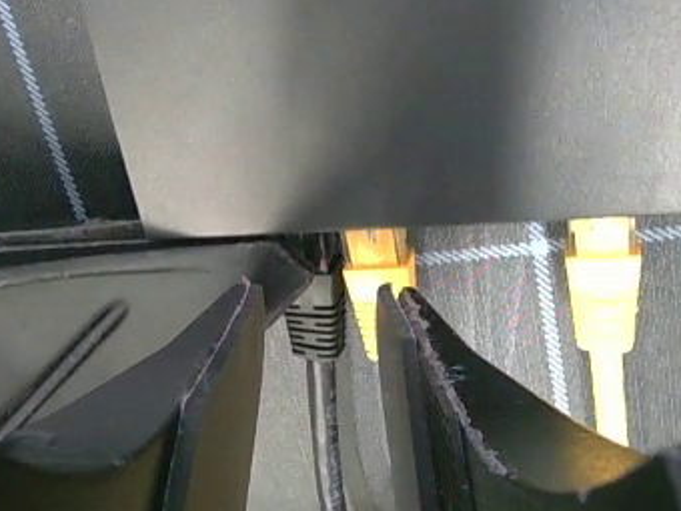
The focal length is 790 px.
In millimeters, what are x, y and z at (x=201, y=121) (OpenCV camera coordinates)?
(-25, -24, 141)

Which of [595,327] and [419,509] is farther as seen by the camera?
[595,327]

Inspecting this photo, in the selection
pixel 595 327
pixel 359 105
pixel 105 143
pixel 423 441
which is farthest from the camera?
pixel 105 143

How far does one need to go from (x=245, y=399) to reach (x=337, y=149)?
4.5 cm

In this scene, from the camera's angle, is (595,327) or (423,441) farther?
(595,327)

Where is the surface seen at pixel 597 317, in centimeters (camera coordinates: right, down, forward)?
(5.0, 1.2, 15.4)

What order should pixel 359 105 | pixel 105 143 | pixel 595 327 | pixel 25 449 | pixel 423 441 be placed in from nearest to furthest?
pixel 25 449 < pixel 423 441 < pixel 359 105 < pixel 595 327 < pixel 105 143

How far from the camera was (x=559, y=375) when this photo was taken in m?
0.178

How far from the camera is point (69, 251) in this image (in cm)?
15.5

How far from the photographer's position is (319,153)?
139mm

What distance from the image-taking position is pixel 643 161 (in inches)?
4.93

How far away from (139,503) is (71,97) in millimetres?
134

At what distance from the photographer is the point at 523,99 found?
0.125 m

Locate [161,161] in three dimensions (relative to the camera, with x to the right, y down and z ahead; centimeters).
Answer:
(-3.4, -1.8, 14.7)

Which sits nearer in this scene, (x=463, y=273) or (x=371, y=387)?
(x=463, y=273)

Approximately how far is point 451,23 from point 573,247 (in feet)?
0.170

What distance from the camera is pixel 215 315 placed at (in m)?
0.122

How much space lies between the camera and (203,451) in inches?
3.35

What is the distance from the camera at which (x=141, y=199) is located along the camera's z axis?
152mm

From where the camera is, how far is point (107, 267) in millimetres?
151

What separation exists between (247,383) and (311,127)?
0.148ft

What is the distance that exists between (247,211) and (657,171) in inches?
2.85

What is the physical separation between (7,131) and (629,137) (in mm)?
138
